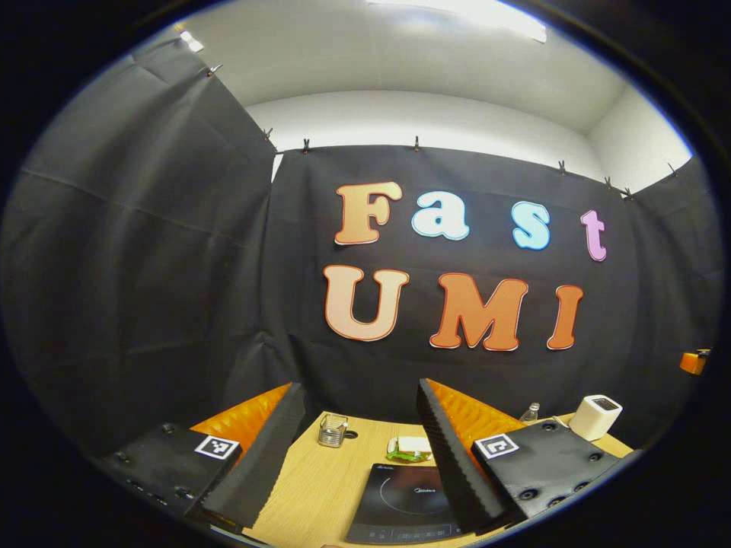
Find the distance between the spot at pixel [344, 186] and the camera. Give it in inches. Its depth is about 39.5 inches.
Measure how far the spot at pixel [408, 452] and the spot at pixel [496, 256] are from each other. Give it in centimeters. Just about 83.1 centimeters.
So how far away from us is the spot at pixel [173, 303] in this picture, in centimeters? Maybe 51.1 centimeters.
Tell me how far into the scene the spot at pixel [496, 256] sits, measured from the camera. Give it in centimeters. The depth is 85.5 centimeters.
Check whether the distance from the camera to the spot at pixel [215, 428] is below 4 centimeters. no
